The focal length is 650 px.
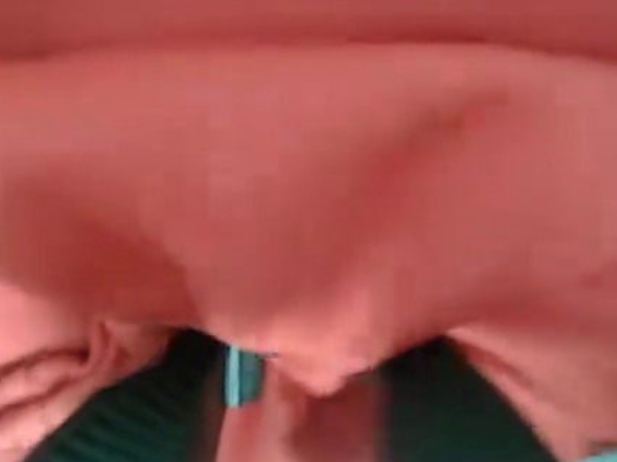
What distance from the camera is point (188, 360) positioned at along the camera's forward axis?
112 mm

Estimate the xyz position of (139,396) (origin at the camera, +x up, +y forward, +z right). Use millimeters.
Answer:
(-25, 102, -26)

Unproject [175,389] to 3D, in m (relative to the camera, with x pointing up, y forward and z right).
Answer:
(-0.025, 0.104, -0.021)

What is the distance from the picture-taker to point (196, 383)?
0.107 meters

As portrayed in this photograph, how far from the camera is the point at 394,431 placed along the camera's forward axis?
0.093 meters

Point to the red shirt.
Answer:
(302, 69)

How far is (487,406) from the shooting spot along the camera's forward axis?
100 millimetres

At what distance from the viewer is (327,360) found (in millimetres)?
115

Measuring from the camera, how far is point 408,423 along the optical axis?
0.310 ft

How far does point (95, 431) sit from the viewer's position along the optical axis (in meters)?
0.094

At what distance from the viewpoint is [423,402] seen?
10.0cm
